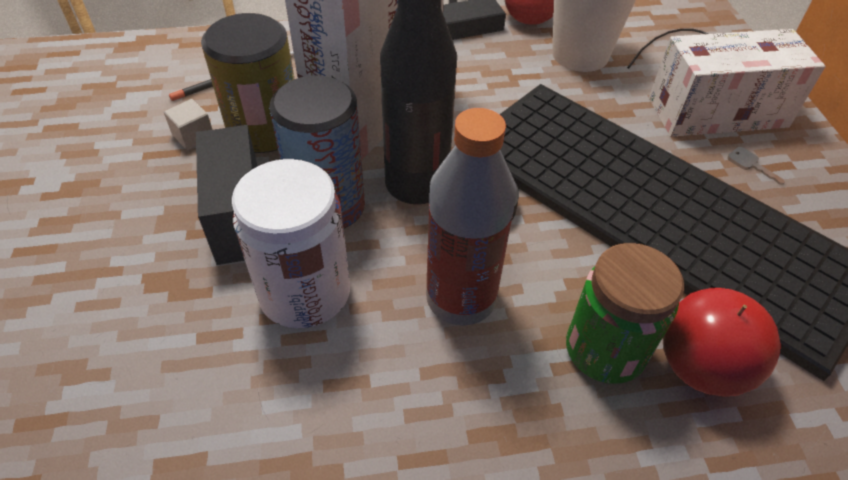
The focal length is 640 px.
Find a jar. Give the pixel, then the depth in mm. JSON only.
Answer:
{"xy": [293, 242], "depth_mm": 420}

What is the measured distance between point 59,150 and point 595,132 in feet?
1.70

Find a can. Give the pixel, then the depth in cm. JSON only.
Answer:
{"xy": [323, 135], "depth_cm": 47.4}

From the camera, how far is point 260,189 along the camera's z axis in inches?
17.02

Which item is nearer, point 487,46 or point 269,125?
point 269,125

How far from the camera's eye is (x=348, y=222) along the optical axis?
1.833 ft

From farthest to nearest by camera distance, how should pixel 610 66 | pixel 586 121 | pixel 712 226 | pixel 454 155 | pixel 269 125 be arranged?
pixel 610 66 → pixel 586 121 → pixel 269 125 → pixel 712 226 → pixel 454 155

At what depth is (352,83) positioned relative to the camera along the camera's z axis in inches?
21.50

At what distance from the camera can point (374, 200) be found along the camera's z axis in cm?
58.8

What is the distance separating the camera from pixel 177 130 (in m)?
0.61

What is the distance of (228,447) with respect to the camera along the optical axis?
44.0 cm

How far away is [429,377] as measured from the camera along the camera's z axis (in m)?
0.48

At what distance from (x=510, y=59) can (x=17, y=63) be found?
1.789 ft

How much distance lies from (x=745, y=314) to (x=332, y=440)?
11.53 inches

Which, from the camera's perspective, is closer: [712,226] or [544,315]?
[544,315]

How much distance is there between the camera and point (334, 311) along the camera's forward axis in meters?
0.50

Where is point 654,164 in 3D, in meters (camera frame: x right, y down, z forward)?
(0.215, -0.070, 0.600)

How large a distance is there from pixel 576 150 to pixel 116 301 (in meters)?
0.42

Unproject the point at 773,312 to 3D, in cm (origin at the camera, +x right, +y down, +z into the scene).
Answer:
(27.0, 5.6, 49.8)
